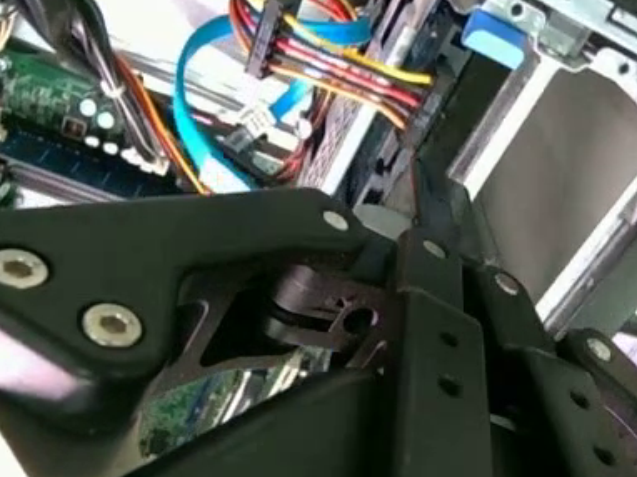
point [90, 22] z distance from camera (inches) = 10
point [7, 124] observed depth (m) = 0.34
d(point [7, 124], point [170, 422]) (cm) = 23
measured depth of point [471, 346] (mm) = 95
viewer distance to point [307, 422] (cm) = 8
